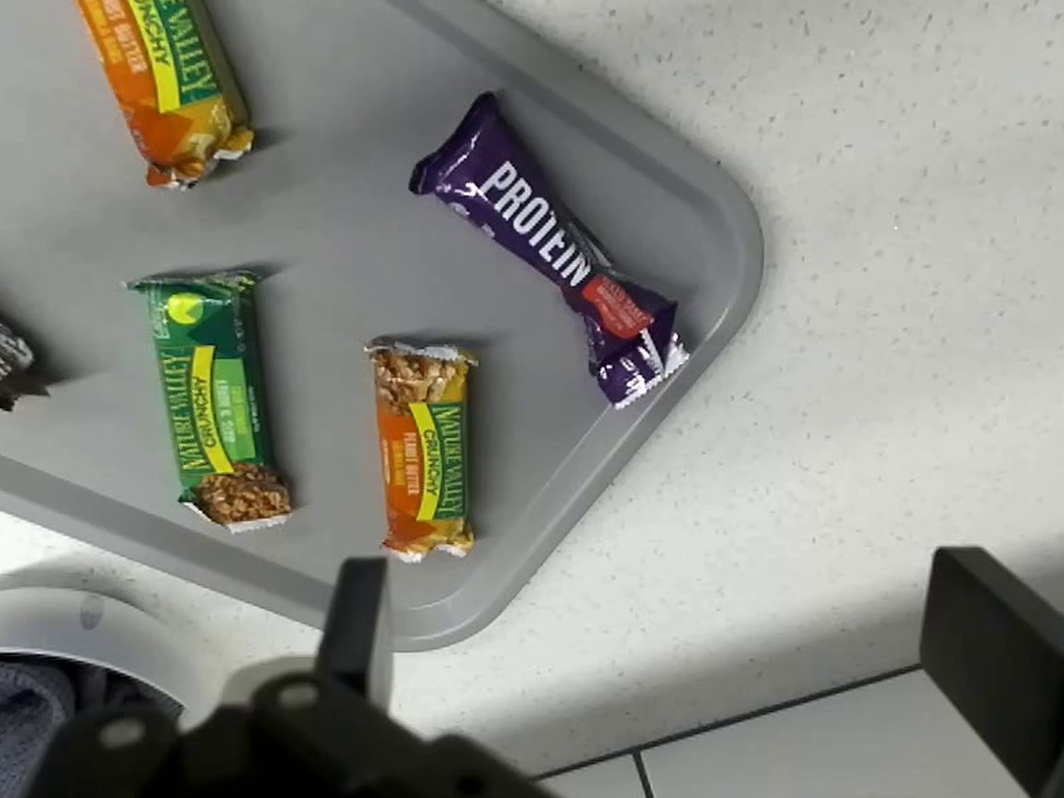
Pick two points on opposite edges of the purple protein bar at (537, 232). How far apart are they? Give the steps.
True size ≈ 14.0 cm
Edges: (448, 137), (669, 373)
Size in pixels = √((669 - 448)² + (373 - 137)²) = 323 px
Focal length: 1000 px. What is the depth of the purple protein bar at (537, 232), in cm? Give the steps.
Distance = focal length × true size / size in pixels = 1000 × 14.0 / 323 = 43.3 cm
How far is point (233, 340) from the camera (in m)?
0.43
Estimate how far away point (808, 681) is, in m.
0.64
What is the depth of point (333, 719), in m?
0.10
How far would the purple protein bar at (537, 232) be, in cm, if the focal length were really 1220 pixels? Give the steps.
Distance = focal length × true size / size in pixels = 1220 × 14.0 / 323 = 52.9 cm
